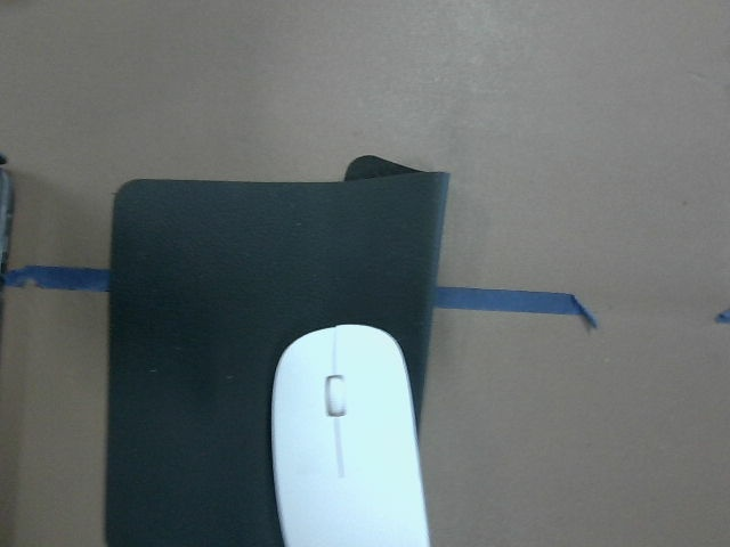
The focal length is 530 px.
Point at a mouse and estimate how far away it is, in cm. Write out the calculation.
Position in the image: (348, 483)
Edges: (273, 446), (415, 432)
Size in pixels = √((415 - 273)² + (446 - 432)²) = 143 px
Actual size ≈ 6.0 cm
Distance from the camera = focal length · actual size / size in pixels = 530 · 6.0 / 143 = 22.2 cm
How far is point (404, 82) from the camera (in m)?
0.25
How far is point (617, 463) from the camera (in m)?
0.24
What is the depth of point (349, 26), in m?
0.25
